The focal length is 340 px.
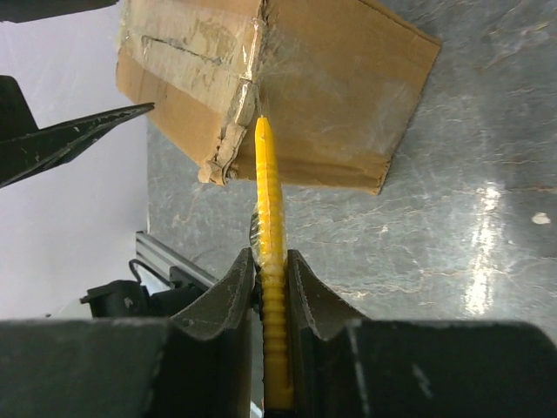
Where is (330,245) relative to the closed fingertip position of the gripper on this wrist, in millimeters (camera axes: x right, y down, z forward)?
(50, 11, 155)

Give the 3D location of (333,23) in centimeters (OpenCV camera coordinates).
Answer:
(2.8, -9.1, 16.6)

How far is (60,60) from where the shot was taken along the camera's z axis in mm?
612

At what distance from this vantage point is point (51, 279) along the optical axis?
65.8 centimetres

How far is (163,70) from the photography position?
0.731 ft

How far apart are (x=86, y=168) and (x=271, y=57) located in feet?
2.055

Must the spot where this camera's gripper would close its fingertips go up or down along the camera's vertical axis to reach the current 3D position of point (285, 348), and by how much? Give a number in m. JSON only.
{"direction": "down", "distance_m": 0.020}

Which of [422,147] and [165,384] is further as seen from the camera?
[422,147]

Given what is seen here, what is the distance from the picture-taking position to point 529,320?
0.622 ft

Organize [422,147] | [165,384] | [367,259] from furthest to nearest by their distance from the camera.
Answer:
[367,259] > [422,147] > [165,384]

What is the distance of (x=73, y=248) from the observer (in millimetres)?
673

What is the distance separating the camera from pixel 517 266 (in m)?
0.193

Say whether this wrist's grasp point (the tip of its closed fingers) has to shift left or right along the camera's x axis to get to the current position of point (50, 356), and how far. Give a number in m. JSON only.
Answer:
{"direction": "left", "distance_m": 0.020}

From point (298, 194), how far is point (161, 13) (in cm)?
18.7

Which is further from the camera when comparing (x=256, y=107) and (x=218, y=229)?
(x=218, y=229)

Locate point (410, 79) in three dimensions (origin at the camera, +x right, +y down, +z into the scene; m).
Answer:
(0.086, -0.084, 0.217)

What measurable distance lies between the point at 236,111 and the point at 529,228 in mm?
172

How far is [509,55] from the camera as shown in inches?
7.44

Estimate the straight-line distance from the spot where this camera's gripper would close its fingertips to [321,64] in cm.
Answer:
10.0

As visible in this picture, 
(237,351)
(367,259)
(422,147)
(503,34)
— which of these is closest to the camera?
(237,351)

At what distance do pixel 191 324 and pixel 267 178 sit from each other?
0.067 metres

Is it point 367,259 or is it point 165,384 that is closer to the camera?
point 165,384

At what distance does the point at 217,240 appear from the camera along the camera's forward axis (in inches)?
18.37

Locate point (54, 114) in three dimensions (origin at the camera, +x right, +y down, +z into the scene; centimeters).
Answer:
(-40.8, -17.5, 61.8)

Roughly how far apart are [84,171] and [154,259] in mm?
220

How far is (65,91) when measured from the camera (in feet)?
2.044

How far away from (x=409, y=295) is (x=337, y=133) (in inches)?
5.17
